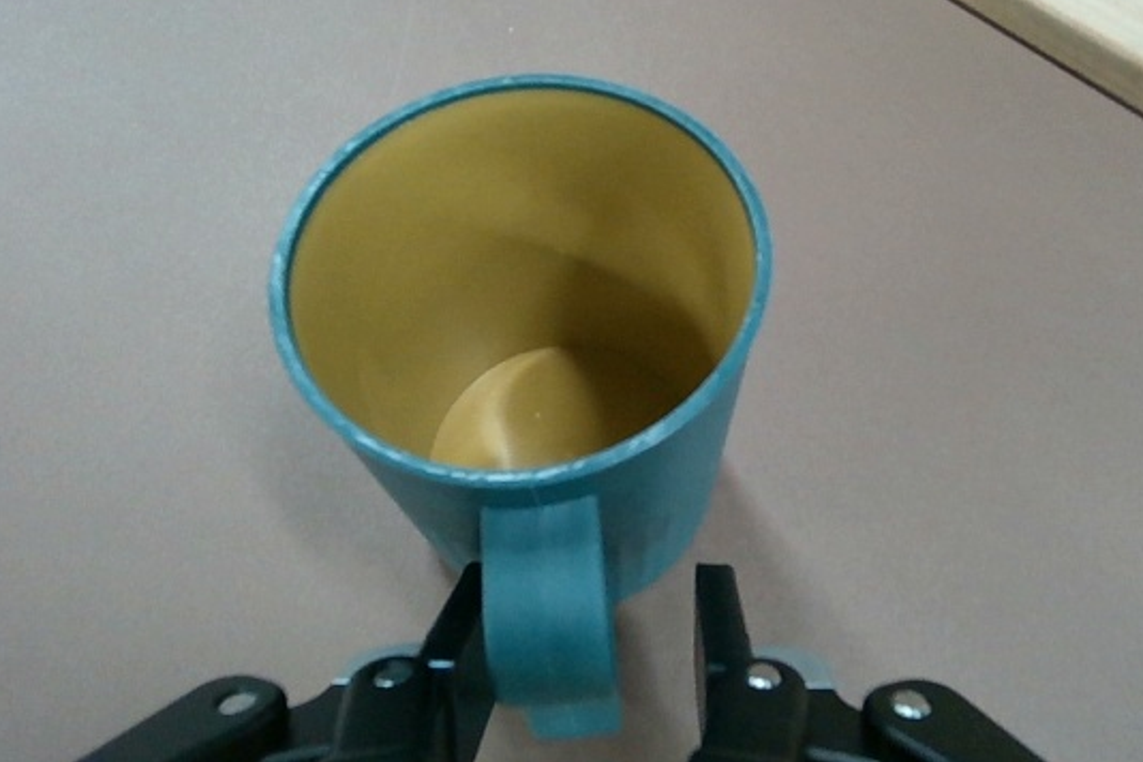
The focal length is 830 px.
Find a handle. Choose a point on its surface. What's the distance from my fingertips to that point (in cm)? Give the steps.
Where the fingertips would meet: pixel (597, 641), depth ~ 16.4 cm
Handle: pixel (549, 608), depth ~ 11.5 cm
Forward = object depth - fingertip depth = 11.5 - 16.4 = -4.9 cm
Right of the fingertips ~ -0.4 cm
Down from the fingertips ~ -2.3 cm
Distance = sqrt(forward**2 + right**2 + down**2) = sqrt((-4.9)**2 + (-0.4)**2 + (-2.3)**2) = 5.4 cm
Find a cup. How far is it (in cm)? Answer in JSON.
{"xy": [521, 277], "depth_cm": 19.9}
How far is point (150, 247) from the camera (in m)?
0.26
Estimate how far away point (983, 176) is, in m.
0.28
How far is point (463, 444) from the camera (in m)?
0.21
